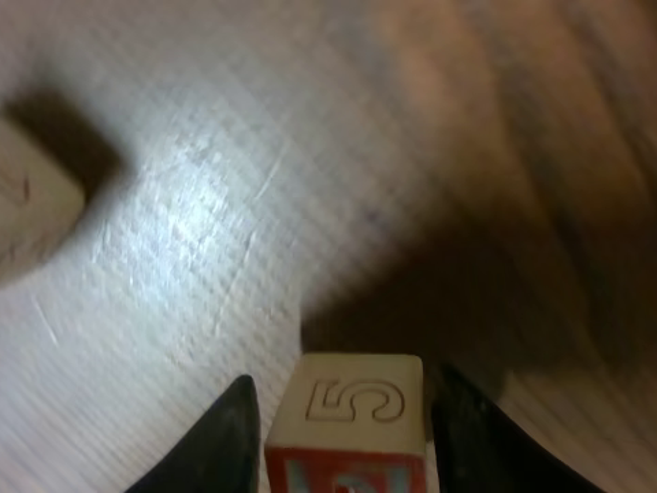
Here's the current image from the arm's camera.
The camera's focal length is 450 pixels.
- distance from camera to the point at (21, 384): 130 millimeters
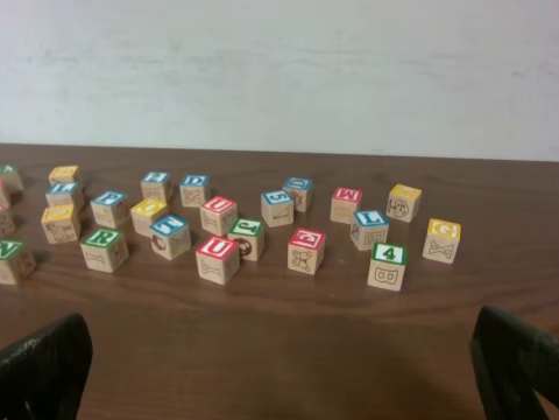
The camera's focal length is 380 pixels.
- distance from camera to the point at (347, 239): 415 millimeters
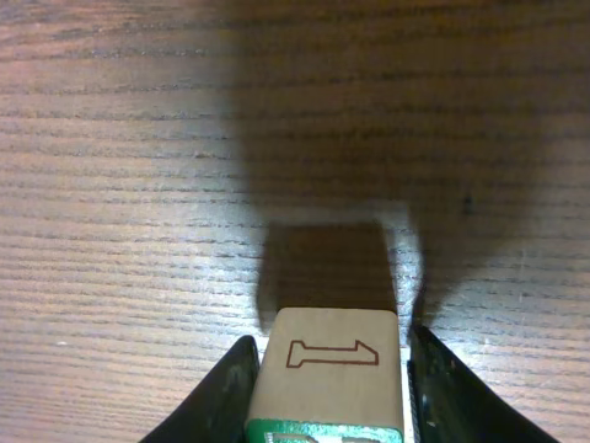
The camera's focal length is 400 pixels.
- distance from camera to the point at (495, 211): 77 millimeters
